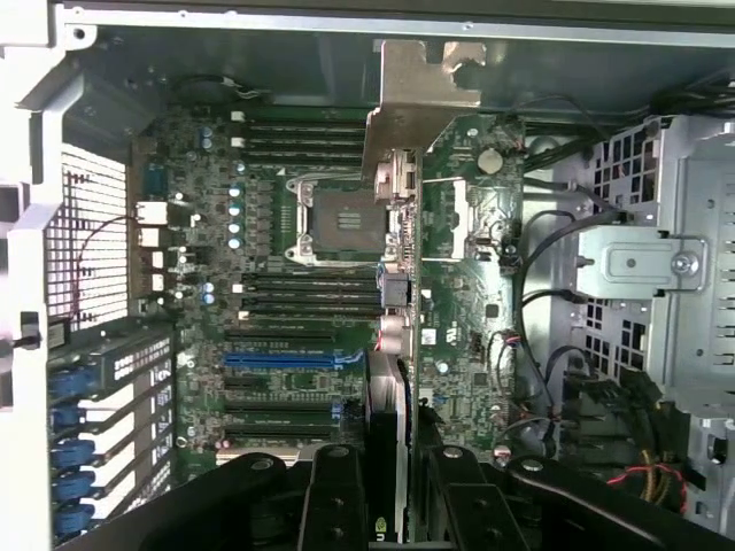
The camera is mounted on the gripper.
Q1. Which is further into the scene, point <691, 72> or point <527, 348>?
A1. Point <527, 348>.

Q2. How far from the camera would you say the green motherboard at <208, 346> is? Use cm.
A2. Approx. 37.6cm.

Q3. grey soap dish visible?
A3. No.

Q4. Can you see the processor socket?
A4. Yes.

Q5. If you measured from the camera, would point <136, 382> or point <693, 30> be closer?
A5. Point <693, 30>.

